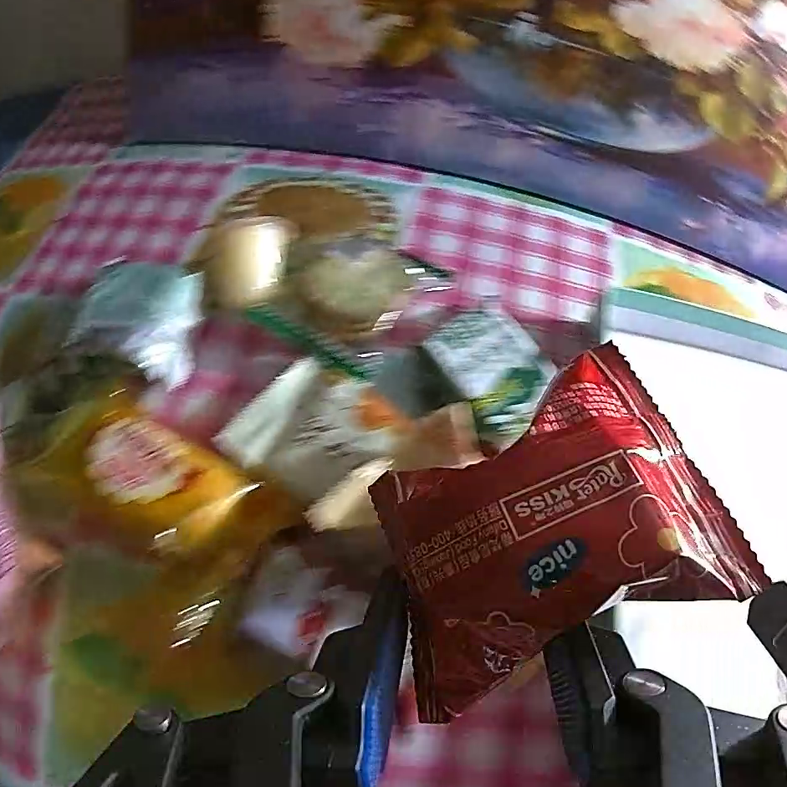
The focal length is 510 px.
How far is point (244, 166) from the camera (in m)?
0.271
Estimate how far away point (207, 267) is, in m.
0.216
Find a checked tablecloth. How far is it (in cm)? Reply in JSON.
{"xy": [470, 784], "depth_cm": 18.0}
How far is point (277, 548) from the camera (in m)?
0.180
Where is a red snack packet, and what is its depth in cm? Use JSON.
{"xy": [554, 526], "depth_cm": 9.2}
